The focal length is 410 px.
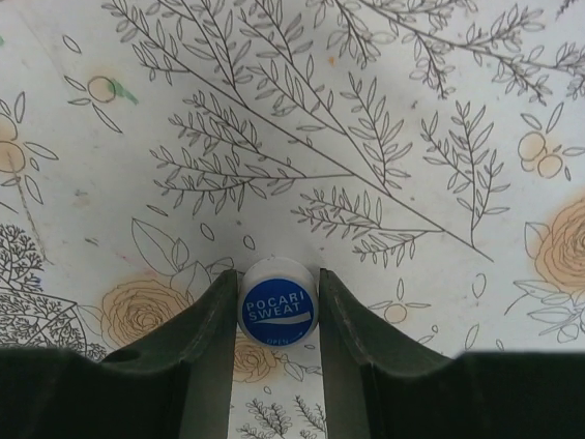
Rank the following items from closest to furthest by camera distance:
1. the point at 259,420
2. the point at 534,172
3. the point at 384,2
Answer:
the point at 384,2
the point at 534,172
the point at 259,420

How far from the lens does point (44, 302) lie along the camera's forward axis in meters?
0.16

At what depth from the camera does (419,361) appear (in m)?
0.07

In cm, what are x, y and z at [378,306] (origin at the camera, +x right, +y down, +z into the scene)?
(3.4, 3.4, 16.0)

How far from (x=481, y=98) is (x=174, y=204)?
10.7cm

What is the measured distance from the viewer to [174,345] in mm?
79

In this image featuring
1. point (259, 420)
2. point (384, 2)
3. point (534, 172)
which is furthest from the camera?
point (259, 420)

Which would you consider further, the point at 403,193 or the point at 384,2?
the point at 403,193

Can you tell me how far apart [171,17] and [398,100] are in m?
0.07

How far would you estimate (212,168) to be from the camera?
0.14 m

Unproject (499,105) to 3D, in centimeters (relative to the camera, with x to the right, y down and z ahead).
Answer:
(6.6, -3.7, 13.1)

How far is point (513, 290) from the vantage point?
0.16 m

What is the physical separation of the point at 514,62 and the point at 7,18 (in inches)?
6.00

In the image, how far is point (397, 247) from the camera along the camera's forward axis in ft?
0.49

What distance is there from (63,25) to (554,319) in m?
0.20

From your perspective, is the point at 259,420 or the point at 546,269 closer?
the point at 546,269

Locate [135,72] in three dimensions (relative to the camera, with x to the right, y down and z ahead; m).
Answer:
(-0.049, -0.045, 0.124)

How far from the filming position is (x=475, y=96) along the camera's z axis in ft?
0.43

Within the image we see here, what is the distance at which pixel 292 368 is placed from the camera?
17.1 cm

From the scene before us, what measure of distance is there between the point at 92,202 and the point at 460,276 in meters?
0.14

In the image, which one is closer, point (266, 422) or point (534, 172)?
point (534, 172)

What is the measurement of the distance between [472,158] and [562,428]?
0.393 feet

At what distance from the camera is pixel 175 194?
14.0cm
